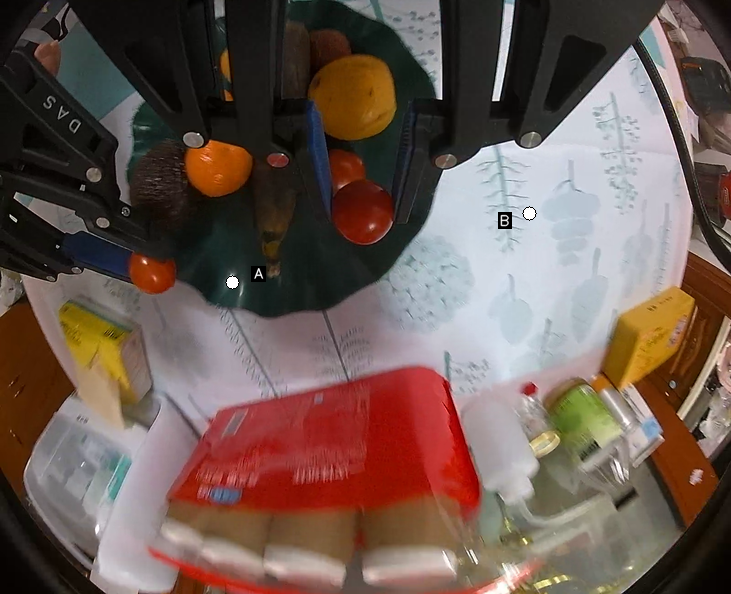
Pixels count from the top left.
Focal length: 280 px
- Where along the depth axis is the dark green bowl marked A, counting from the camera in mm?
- 203 millimetres
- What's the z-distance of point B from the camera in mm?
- 203 millimetres
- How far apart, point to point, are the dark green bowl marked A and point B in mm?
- 249 millimetres
